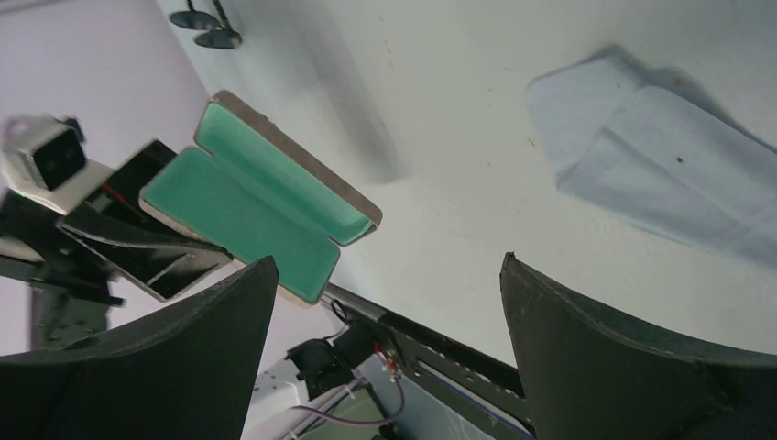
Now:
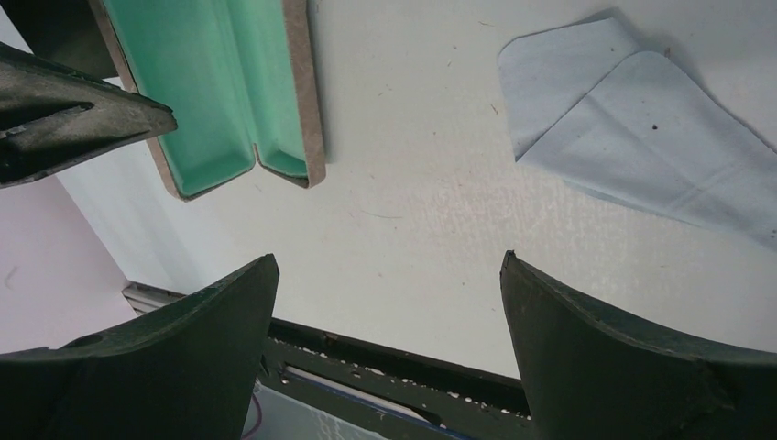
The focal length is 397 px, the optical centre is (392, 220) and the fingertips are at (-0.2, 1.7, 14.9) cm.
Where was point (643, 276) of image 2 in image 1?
[712, 317]
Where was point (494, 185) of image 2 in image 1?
[547, 212]
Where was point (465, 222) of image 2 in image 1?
[530, 245]
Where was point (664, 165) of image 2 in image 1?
[701, 200]
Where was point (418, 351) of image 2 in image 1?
[512, 364]
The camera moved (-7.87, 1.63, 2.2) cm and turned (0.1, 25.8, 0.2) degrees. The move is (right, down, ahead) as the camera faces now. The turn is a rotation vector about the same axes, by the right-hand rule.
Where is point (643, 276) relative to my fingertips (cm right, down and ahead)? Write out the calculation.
Same point in image 1: (712, 317)
Lens distortion: small
Without the rotation = (712, 317) rotated by (-0.1, -25.8, -0.2) degrees = (484, 298)
Shift in x = 484 - 643 = -159 px
Pixels from centre = 484 - 392 = 92 px
Depth = (focal length * move right - pixels from centre * move ahead) / shift = (397 * (-7.87) - 92 * 2.2) / (-159) = (-3124.39 - 202.4) / (-159) = -3326.79 / (-159) = 20.9 cm
Right of the camera: about 13.4 cm
Down from the camera: about 3.0 cm
From the fingertips = (right, down, depth) - fingertips = (13.4, 3.0, 20.9) - (-0.2, 1.7, 14.9) = (13.6, 1.3, 6.0) cm
Between the fingers? no
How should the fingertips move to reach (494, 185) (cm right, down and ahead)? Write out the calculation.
Same point in image 1: (547, 212)
Lens distortion: small
Without the rotation = (547, 212) rotated by (-0.1, -25.8, -0.2) degrees = (361, 213)
Shift in x = 361 - 494 = -133 px
Pixels from centre = 361 - 392 = -31 px
Depth = (focal length * move right - pixels from centre * move ahead) / shift = (397 * (-7.87) - (-31) * 2.2) / (-133) = (-3124.39 - (-68.2)) / (-133) = -3056.19 / (-133) = 23.0 cm
Right of the camera = (x - centre x) * depth / focal length = (494 - 392) * 23.0 / 397 = 5.9 cm
Down from the camera = (y - centre y) * depth / focal length = (185 - 220) * 23.0 / 397 = -2.0 cm
From the fingertips = (right, down, depth) - fingertips = (5.9, -2.0, 23.0) - (-0.2, 1.7, 14.9) = (6.1, -3.7, 8.1) cm
Between the fingers? no
